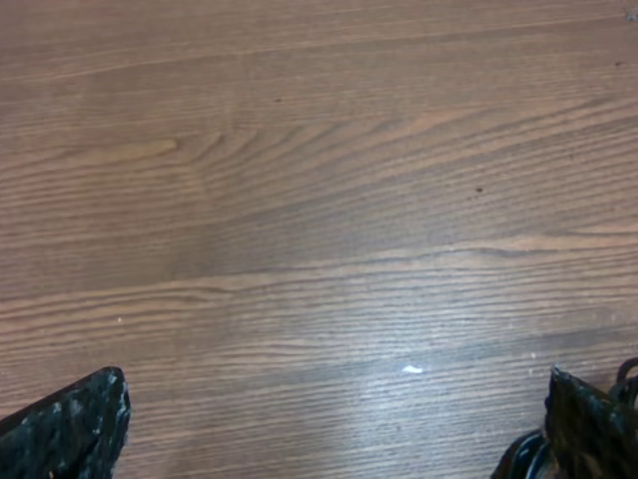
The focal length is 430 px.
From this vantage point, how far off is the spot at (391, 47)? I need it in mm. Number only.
390

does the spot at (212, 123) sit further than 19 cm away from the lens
Yes.

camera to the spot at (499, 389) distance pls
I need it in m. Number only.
0.264

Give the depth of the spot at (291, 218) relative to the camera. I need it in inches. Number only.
12.6

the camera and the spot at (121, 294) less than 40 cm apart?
Yes.

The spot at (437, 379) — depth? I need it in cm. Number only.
26.8

